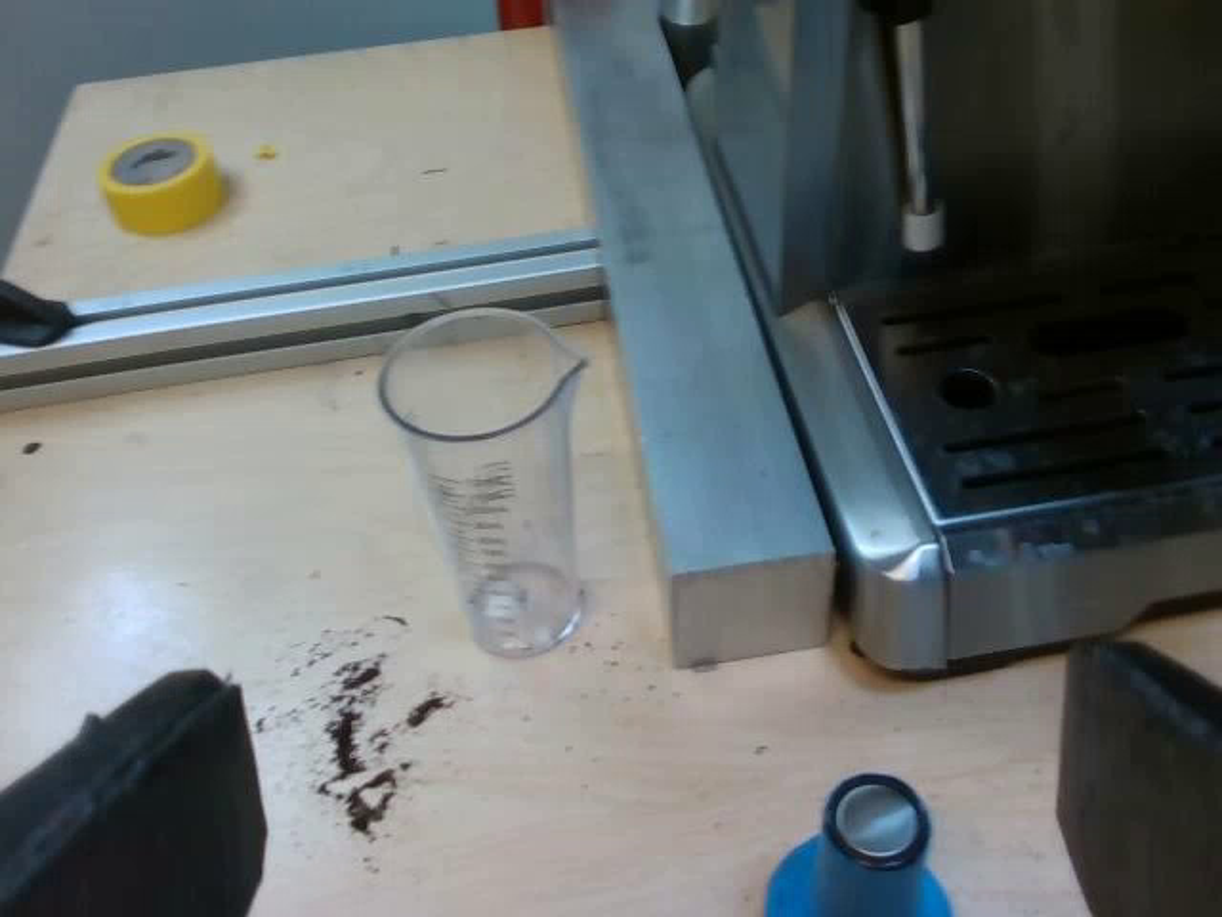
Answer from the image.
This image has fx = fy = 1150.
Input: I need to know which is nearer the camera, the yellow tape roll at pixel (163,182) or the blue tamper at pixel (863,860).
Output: blue tamper
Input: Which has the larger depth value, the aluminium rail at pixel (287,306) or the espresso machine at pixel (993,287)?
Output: aluminium rail
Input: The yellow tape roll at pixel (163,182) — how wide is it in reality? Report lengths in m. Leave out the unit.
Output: 0.057
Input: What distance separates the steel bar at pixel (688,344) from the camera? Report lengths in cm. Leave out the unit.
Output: 42.0
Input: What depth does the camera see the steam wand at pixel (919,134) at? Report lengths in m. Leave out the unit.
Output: 0.371
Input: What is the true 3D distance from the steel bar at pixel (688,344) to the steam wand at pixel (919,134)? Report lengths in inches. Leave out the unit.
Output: 4.1
